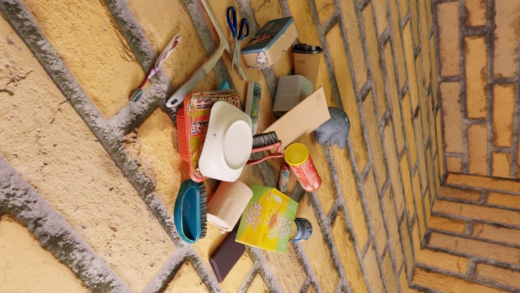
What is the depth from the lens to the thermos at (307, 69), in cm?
113.5
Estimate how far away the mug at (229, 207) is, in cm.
90.8
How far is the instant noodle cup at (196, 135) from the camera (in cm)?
82.1
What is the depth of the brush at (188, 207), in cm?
81.0
